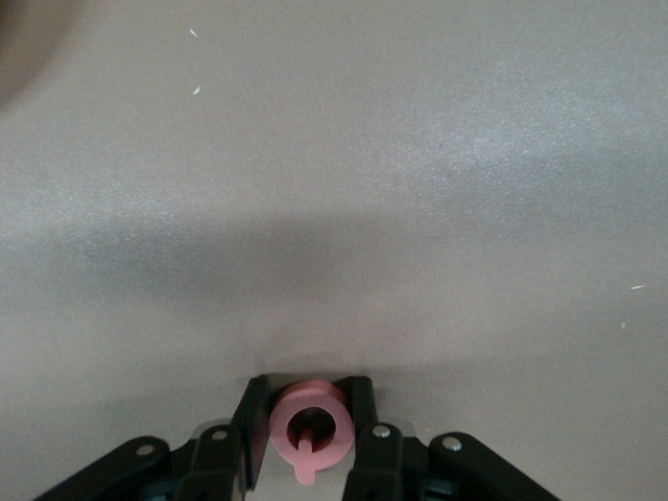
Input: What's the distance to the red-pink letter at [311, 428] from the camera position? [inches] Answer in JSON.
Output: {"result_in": 6.2}
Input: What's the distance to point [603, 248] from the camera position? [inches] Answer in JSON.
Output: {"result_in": 5.8}
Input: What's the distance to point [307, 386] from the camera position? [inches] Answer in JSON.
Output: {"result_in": 6.0}
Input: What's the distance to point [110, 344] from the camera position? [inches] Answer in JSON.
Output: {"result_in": 6.2}
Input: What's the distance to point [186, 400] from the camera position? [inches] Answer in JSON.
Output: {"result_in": 6.3}
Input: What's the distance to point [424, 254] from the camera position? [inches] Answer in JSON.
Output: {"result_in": 5.9}
